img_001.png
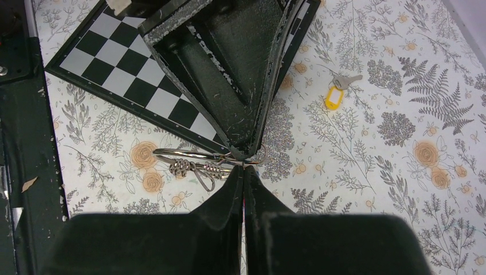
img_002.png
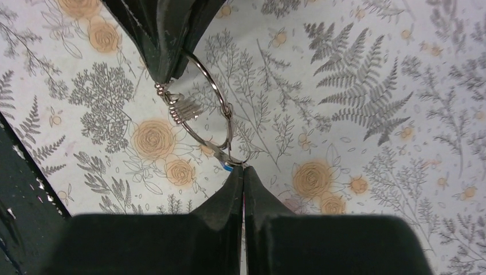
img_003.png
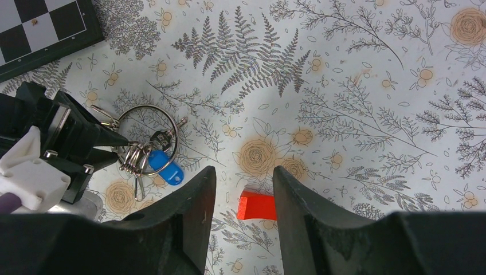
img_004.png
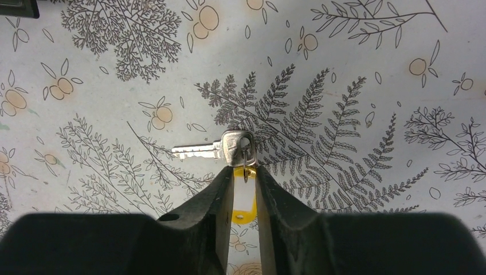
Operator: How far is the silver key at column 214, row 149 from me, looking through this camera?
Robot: Measured from the camera, the silver key at column 214, row 149 is 6.1 in away.
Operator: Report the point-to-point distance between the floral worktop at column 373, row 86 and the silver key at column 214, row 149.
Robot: Going straight from the floral worktop at column 373, row 86 to the silver key at column 214, row 149 covers 3.8 in.
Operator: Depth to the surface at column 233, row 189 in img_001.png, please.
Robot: Measured from the camera, the surface at column 233, row 189 in img_001.png is 4.1 in away.
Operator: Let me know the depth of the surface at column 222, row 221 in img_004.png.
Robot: The surface at column 222, row 221 in img_004.png lies at roughly 3.7 in from the camera.
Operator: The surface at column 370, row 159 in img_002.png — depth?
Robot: The camera is separated from the surface at column 370, row 159 in img_002.png by 11.0 in.
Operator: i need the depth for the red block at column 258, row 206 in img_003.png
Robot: The red block at column 258, row 206 in img_003.png appears at a camera distance of 10.5 in.
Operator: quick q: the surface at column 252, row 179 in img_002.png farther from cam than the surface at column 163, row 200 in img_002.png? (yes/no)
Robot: no
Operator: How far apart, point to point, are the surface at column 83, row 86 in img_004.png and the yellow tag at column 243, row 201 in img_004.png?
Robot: The distance separating the surface at column 83, row 86 in img_004.png and the yellow tag at column 243, row 201 in img_004.png is roughly 4.8 in.
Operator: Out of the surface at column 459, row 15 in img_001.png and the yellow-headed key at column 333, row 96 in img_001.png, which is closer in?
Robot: Comparing the surface at column 459, row 15 in img_001.png and the yellow-headed key at column 333, row 96 in img_001.png, the smaller distance from the camera belongs to the yellow-headed key at column 333, row 96 in img_001.png.
